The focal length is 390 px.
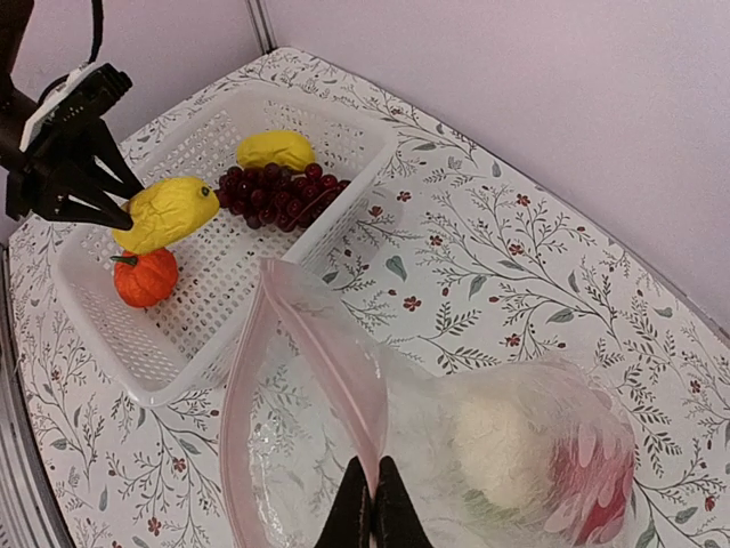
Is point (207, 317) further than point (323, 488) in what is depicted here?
Yes

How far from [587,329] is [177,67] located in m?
0.827

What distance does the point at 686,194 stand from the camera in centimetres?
30.4

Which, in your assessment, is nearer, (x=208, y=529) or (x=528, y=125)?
(x=208, y=529)

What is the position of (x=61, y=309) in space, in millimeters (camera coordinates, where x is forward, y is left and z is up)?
(432, 433, -54)

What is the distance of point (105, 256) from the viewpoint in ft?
1.296

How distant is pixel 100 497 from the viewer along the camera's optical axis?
30.1cm

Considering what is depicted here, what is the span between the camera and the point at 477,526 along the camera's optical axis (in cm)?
25.4

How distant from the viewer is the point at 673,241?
348mm

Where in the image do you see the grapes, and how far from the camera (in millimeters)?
(274, 192), 424 millimeters

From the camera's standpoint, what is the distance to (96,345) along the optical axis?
281mm

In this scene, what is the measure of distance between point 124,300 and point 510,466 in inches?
16.50

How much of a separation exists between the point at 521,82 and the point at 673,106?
0.181m

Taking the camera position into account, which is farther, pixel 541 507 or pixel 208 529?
pixel 208 529

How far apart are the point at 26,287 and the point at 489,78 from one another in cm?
75.3

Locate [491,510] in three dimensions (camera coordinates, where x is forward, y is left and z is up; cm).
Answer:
(25.5, -9.7, -18.7)

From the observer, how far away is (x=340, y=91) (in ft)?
1.949

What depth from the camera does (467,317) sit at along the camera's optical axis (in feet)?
1.225
